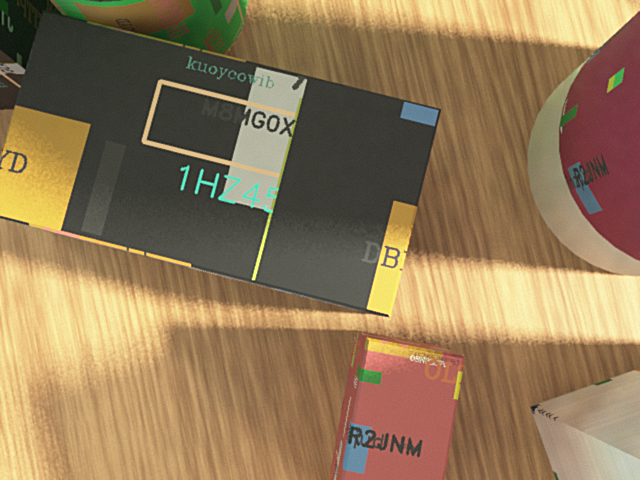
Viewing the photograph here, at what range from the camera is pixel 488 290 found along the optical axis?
298 millimetres

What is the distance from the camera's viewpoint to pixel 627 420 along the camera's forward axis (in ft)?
0.755

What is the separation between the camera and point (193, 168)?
22.7cm

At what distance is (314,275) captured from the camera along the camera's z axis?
0.736 feet

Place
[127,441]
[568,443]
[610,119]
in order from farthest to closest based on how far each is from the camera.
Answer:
1. [127,441]
2. [568,443]
3. [610,119]

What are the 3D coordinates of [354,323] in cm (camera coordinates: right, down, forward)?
(1.3, 3.2, 29.7)

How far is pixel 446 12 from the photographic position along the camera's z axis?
30.7 centimetres

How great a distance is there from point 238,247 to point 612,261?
139 mm

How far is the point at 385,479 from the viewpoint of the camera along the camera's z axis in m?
0.222

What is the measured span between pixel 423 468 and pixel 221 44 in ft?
0.549

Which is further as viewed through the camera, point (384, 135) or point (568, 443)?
point (568, 443)

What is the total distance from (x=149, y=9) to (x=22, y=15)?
0.171ft

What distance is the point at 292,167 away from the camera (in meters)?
0.227

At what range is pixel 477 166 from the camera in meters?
0.302

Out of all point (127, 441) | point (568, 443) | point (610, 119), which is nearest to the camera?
point (610, 119)

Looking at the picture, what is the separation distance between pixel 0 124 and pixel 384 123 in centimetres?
16.3

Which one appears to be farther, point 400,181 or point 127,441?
point 127,441

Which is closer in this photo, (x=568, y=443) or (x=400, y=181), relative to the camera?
(x=400, y=181)

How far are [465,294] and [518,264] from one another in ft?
0.078

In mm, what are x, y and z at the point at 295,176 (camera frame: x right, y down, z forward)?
(-7, -19, 227)

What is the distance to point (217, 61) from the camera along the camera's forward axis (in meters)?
0.230

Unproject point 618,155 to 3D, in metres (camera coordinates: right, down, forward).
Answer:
(0.083, -0.023, 0.215)

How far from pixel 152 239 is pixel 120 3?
6.8cm
